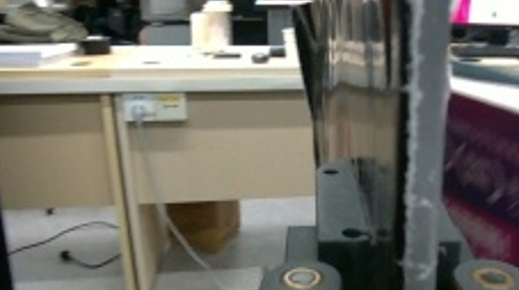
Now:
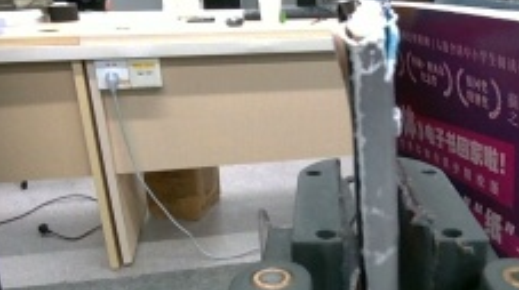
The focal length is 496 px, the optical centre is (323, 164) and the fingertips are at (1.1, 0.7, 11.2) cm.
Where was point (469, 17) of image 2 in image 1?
[471, 100]
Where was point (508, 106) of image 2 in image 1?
[511, 189]
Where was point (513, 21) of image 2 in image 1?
[513, 112]
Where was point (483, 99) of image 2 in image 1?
[485, 178]
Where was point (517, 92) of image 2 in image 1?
out of view
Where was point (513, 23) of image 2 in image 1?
[513, 114]
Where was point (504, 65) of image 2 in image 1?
[506, 147]
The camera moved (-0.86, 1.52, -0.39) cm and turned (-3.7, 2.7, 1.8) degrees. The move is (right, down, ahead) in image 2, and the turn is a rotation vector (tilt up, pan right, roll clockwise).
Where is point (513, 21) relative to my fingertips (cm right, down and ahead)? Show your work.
Match in image 1: (513, 112)
Lens distortion: small
With the camera's turn undone = (513, 112) rotated by (3.7, -2.7, -1.8) degrees = (486, 75)
Shift in y = 75 - 21 = 54 px
Pixels from centre = 75 - 164 = -89 px
Depth = (focal length × move down - pixels from centre × move ahead) / shift = (496 × 1.52 - (-89) × (-0.39)) / 54 = (753.92 - 34.71) / 54 = 719.21 / 54 = 13.3 cm
Right of the camera = (x - centre x) × depth / focal length = (513 - 323) × 13.3 / 496 = 5.1 cm
Down from the camera = (y - centre y) × depth / focal length = (21 - 164) × 13.3 / 496 = -3.8 cm
From the fingertips = (right, down, depth) - fingertips = (5.1, -3.8, 13.3) - (1.1, 0.7, 11.2) = (4.0, -4.5, 2.1) cm
Between the fingers? no
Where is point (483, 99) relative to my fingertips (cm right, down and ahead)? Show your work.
Match in image 1: (485, 178)
Lens distortion: small
With the camera's turn undone = (485, 178) rotated by (3.7, -2.7, -1.8) degrees = (459, 141)
Shift in y = 141 - 99 = 42 px
Pixels from centre = 141 - 164 = -23 px
Depth = (focal length × move down - pixels from centre × move ahead) / shift = (496 × 1.52 - (-23) × (-0.39)) / 42 = (753.92 - 8.97) / 42 = 744.95 / 42 = 17.7 cm
Right of the camera = (x - centre x) × depth / focal length = (483 - 323) × 17.7 / 496 = 5.7 cm
Down from the camera = (y - centre y) × depth / focal length = (99 - 164) × 17.7 / 496 = -2.3 cm
From the fingertips = (right, down, depth) - fingertips = (5.7, -2.3, 17.7) - (1.1, 0.7, 11.2) = (4.6, -3.0, 6.5) cm
Between the fingers? no
